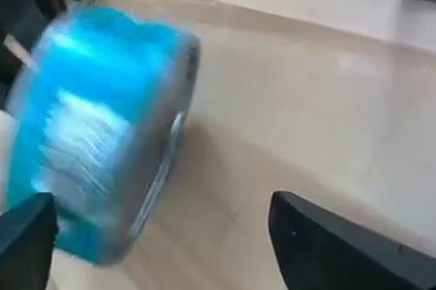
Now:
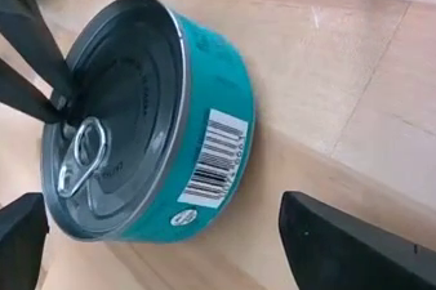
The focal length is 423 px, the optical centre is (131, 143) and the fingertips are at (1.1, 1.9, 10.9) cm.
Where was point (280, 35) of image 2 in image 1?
[307, 76]
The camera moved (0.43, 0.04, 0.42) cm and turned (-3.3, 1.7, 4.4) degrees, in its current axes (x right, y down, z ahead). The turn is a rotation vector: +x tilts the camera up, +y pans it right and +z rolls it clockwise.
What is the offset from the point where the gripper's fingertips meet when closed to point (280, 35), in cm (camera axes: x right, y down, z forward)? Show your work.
In image 1: (307, 76)
Lens distortion: small
With the camera's turn undone = (307, 76) rotated by (3.3, -1.7, -4.4) degrees = (288, 39)
Disparity in x = 288 − 280 = 8 px, too small to triangulate
Depth by eye ≈ 13.8 cm
Right of the camera = (x − centre x) × depth / focal length = (280 − 131) × 13.8 / 423 = 4.9 cm
Down from the camera = (y − centre y) × depth / focal length = (35 − 143) × 13.8 / 423 = -3.5 cm
From the fingertips = (right, down, depth) − fingertips = (4.9, -3.5, 13.8) − (1.1, 1.9, 10.9) = (3.8, -5.4, 2.9) cm
Between the fingers? no
